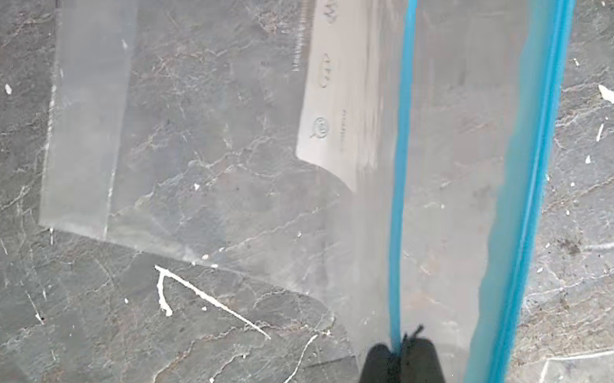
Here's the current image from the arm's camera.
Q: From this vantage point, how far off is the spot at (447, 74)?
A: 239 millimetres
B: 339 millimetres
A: A
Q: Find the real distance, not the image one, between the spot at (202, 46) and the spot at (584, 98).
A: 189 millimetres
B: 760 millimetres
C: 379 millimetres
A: A
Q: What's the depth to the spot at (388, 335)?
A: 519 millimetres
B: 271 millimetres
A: B
